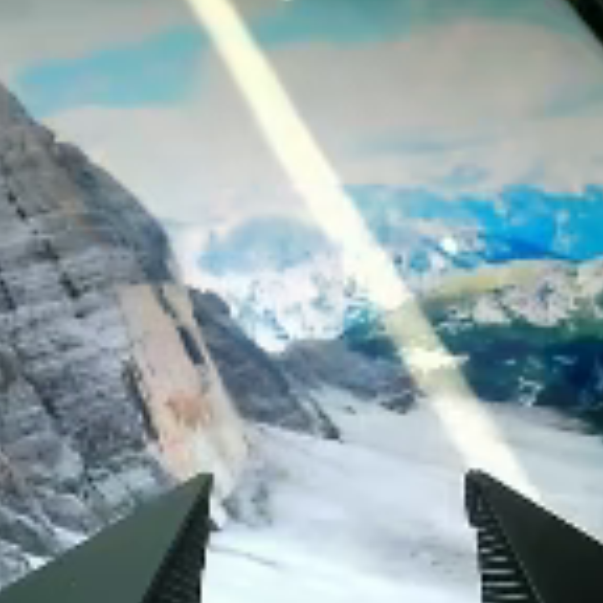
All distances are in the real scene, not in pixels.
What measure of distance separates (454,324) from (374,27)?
1.161ft

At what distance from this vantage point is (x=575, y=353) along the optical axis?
810mm

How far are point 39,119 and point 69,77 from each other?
5.6cm

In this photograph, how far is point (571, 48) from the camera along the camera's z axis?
3.538ft

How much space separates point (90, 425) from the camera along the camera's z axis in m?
0.634

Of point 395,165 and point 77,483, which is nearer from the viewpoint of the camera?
point 77,483

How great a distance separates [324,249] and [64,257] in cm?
20.2

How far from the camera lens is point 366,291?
2.553 ft

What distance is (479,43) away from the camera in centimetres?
102.9

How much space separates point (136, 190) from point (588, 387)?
15.11 inches

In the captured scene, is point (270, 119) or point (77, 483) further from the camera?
point (270, 119)

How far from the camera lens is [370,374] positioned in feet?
2.395

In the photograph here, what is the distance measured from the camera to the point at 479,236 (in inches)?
33.73

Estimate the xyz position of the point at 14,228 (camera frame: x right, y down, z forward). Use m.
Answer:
(-0.199, -0.051, 0.703)

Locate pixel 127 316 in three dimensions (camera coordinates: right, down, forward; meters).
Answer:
(-0.119, 0.010, 0.692)

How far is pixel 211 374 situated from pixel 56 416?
11.0 cm

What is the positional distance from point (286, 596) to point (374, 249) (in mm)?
309

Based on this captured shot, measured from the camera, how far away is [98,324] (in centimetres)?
68.0

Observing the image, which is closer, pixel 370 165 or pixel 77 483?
pixel 77 483

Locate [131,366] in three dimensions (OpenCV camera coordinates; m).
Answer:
(-0.113, 0.043, 0.669)

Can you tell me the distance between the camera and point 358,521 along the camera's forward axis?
2.138 feet
